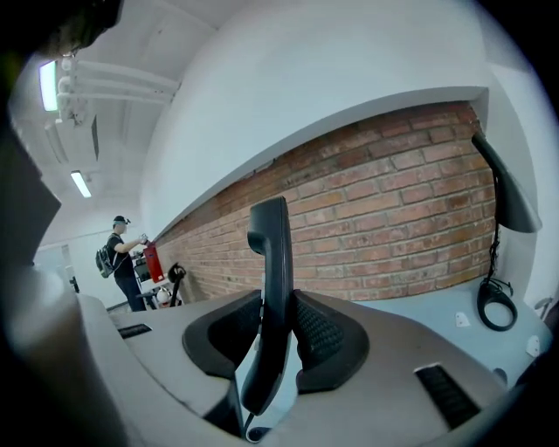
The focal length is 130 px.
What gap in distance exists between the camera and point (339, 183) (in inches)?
17.11

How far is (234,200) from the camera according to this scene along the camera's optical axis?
2.371 feet

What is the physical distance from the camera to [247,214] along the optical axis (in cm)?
68.6

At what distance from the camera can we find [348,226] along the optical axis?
0.446m

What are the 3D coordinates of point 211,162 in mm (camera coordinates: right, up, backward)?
(-327, 306, -576)

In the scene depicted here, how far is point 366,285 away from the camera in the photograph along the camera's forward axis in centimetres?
43.7

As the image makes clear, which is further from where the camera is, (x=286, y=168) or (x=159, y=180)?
(x=159, y=180)

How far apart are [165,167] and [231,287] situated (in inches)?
49.97

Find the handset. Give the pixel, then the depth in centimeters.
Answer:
(273, 288), 9.4 centimeters

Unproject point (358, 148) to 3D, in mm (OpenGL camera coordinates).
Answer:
(272, 260, -376)

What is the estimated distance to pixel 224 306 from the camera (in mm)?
71

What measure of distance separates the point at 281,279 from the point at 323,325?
4.3 cm

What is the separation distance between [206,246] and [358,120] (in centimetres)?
119.7

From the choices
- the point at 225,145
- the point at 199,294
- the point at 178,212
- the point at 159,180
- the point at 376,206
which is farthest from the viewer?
the point at 199,294

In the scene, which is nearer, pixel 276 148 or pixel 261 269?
pixel 276 148

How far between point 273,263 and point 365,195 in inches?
17.37

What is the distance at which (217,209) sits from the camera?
0.820 meters

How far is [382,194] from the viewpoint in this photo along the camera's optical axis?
1.209 feet
